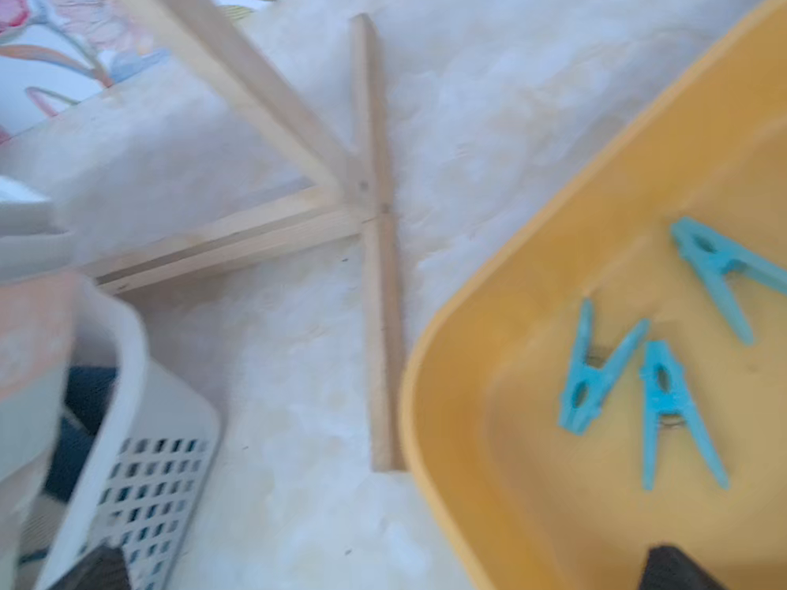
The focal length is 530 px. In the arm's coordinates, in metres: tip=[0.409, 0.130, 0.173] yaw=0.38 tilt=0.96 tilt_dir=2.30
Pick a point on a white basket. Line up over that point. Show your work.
White basket: pixel (144, 474)
Spot straight below the gripper: (531, 564)
Offset right in the image ≈ -0.164 m
Offset up in the image ≈ 0.032 m
Image right, in the arm's axes = (cos(yaw), sin(yaw)) = (cos(0.38), sin(0.38)) = (0.929, 0.371)
Image up, in the arm's axes = (-sin(yaw), cos(yaw)) = (-0.371, 0.929)
Move = offset right × image right + offset up × image up = -0.164 × (0.929, 0.371) + 0.032 × (-0.371, 0.929) = (-0.164, -0.031) m
Goal = tip + move = (0.409, 0.130) + (-0.164, -0.031) = (0.245, 0.099) m
Length of the move = √((-0.164)² + (-0.031)²) = 0.167 m
Lined up before moving (within 0.02 m)? 0.167 ≥ 0.02, so no
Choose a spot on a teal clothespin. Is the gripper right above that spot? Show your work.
Teal clothespin: pixel (717, 257)
Spot straight below the gripper: (531, 564)
Offset right in the image ≈ 0.086 m
Offset up in the image ≈ 0.109 m
Image right, in the arm's axes = (cos(yaw), sin(yaw)) = (cos(0.38), sin(0.38)) = (0.929, 0.371)
Image up, in the arm's axes = (-sin(yaw), cos(yaw)) = (-0.371, 0.929)
Move = offset right × image right + offset up × image up = 0.086 × (0.929, 0.371) + 0.109 × (-0.371, 0.929) = (0.039, 0.133) m
Goal = tip + move = (0.409, 0.130) + (0.039, 0.133) = (0.448, 0.263) m
Length of the move = √(0.039² + 0.133²) = 0.139 m
Lined up (within 0.02 m)? 0.139 ≥ 0.02, so no
